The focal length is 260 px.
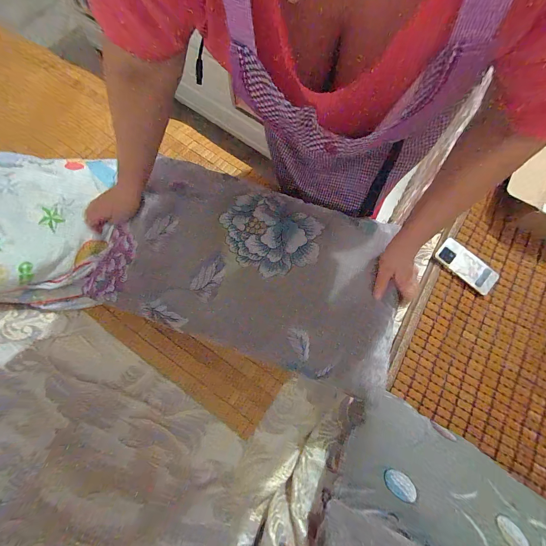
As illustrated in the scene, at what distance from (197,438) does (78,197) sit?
0.570 m

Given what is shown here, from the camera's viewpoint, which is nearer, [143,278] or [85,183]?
[143,278]

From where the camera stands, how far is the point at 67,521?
379mm

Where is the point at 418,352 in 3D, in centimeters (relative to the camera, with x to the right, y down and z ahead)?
(33.2, 18.1, 59.8)

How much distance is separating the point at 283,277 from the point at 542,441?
2.084 ft

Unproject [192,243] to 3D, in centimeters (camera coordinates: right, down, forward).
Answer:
(-15.4, -5.7, 50.1)

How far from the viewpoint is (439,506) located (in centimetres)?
41.3

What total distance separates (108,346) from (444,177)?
28.37 inches

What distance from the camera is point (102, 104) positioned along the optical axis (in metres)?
0.814

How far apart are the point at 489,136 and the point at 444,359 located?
1.511ft

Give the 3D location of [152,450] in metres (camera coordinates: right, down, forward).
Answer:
(-0.221, 0.326, 0.482)

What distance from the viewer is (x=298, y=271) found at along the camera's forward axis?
46.0cm

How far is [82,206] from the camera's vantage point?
582 millimetres

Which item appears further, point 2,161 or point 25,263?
point 2,161

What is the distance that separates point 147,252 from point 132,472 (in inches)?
15.11

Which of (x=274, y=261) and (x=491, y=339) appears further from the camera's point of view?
(x=491, y=339)

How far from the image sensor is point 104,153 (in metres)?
0.765

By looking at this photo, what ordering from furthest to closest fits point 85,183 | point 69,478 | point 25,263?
1. point 85,183
2. point 25,263
3. point 69,478

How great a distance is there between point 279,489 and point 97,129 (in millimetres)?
1069

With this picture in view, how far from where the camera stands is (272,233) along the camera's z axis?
18.96 inches

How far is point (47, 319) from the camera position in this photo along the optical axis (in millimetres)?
600

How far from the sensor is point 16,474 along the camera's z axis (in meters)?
0.369

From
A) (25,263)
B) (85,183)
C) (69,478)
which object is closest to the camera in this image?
(69,478)
